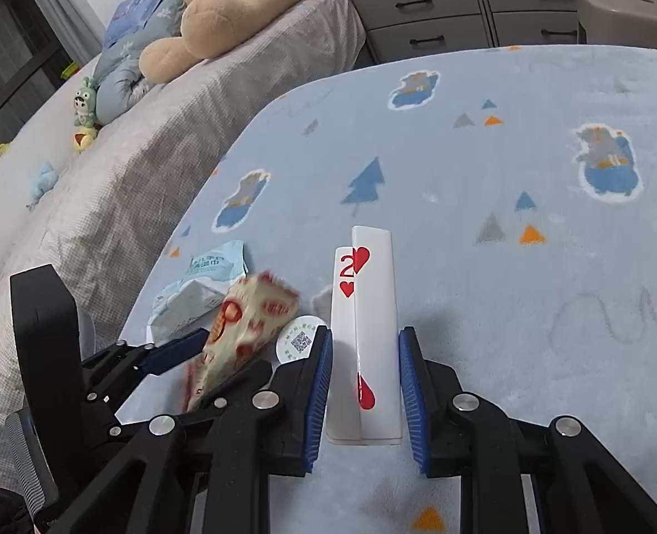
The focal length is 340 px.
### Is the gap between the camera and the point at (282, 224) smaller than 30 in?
Yes

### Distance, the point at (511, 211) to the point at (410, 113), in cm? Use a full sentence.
Between the point at (511, 211) and the point at (410, 113), the distance is 16.9 cm.

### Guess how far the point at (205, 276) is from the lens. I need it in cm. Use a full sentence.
The point at (205, 276) appears at a camera distance of 25.4 cm.

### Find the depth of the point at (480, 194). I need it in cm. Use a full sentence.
The estimated depth of the point at (480, 194) from the camera is 22.2 cm.

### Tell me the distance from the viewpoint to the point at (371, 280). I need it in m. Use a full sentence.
In this image, the depth of the point at (371, 280) is roughly 0.134 m.

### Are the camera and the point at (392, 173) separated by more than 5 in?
Yes

